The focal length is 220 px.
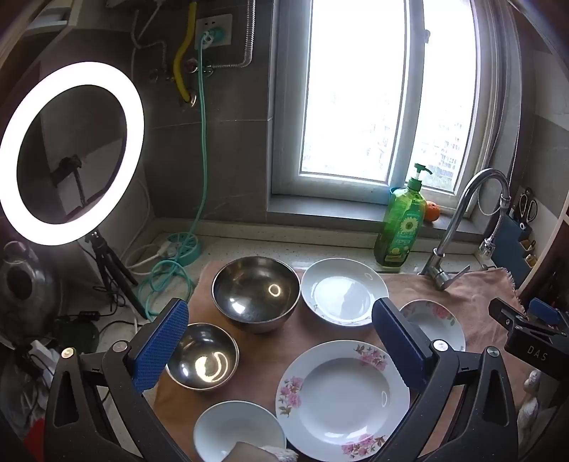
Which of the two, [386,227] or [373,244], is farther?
[373,244]

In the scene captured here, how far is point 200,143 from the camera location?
480 millimetres

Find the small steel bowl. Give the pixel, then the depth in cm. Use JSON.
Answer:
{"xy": [203, 357], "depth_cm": 28.6}

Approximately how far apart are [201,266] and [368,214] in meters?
0.484

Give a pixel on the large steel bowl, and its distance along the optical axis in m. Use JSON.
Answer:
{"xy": [256, 293], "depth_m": 0.371}

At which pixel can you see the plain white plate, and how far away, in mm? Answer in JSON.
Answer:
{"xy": [343, 291], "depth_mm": 430}

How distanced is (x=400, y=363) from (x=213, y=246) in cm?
57.3

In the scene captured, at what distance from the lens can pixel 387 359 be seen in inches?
11.03

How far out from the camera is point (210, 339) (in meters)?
0.299

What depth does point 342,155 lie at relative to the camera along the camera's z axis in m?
0.625

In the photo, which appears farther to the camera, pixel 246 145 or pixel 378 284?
pixel 246 145

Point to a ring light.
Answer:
[71, 153]

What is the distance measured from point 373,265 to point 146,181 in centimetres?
69.3

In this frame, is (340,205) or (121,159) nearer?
(121,159)

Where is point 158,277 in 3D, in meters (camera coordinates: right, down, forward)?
(-0.304, 0.104, 0.476)

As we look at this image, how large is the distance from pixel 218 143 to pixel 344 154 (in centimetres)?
37.7

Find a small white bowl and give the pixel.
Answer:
(238, 432)

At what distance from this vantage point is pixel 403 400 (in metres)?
0.220

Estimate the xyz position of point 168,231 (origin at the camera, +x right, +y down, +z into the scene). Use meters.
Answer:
(-0.351, -0.014, 0.621)

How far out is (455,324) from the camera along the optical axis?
1.022 ft

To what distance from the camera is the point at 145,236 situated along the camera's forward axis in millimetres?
550

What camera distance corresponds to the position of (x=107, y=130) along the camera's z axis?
0.302 metres
